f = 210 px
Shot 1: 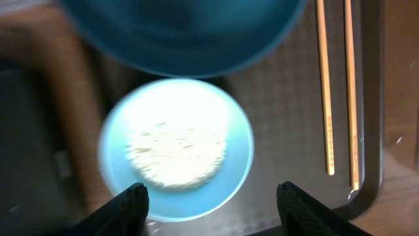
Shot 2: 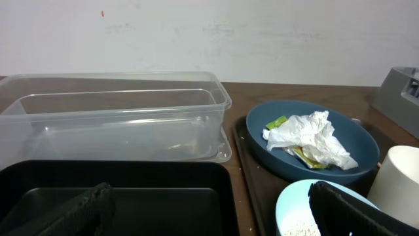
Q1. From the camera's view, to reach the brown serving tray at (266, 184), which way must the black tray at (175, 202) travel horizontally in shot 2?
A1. Right.

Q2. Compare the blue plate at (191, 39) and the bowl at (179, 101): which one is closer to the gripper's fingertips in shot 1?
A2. The bowl.

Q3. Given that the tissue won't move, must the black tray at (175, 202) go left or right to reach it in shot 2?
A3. Right.

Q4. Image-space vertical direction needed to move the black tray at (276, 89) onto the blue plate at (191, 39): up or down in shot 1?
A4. Up.

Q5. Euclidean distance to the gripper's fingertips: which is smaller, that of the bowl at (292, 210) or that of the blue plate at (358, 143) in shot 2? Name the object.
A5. The bowl.

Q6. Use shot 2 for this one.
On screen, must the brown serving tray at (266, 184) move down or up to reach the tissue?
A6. Up.

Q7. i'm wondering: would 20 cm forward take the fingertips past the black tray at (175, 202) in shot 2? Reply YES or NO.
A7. YES.

